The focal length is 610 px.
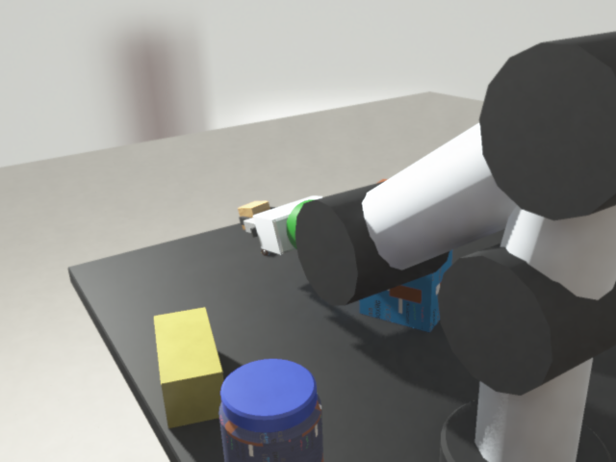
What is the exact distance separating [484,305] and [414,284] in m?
0.297

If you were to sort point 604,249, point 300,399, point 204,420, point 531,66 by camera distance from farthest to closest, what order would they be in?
point 204,420 → point 300,399 → point 604,249 → point 531,66

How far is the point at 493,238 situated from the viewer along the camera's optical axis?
3.293 feet

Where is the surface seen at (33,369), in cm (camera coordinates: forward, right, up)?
(218.8, -100.8, -50.7)

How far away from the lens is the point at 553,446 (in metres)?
0.473

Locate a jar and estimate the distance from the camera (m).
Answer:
[271, 414], 0.422 m

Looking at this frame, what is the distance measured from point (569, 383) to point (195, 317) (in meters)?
0.405

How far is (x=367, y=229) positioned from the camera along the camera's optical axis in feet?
1.770

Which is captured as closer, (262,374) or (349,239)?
(262,374)

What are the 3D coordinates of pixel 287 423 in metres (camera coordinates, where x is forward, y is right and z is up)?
(0.425, -0.015, -0.135)

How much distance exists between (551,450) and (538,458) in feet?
0.040

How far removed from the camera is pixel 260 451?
1.403 ft

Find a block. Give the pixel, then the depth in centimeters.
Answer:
(188, 367), 60.7 centimeters

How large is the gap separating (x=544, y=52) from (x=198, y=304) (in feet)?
1.969

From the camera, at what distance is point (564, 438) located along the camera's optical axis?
0.474 meters

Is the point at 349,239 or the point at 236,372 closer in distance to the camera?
the point at 236,372

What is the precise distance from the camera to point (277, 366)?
474 millimetres

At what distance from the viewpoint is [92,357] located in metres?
2.243

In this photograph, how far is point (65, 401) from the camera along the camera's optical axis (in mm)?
2008
